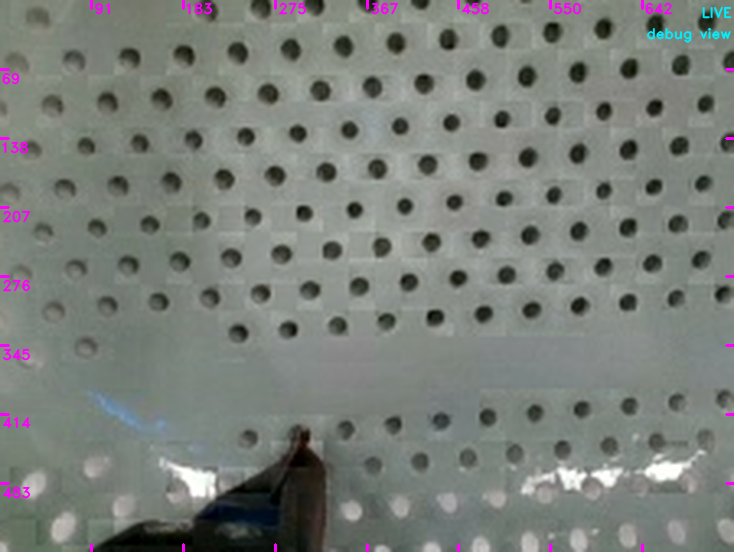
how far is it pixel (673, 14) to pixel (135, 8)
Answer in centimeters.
roughly 9.1 centimetres

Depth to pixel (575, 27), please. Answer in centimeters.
About 17.4 centimetres.

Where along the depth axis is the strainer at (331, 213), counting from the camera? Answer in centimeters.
I'd say 17.5 centimetres.

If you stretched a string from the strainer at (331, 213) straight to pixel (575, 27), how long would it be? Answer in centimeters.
I get 5.2 centimetres.

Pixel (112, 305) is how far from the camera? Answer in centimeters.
The depth is 17.6 centimetres.

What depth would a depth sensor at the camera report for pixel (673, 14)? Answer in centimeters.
The depth is 17.4 centimetres.

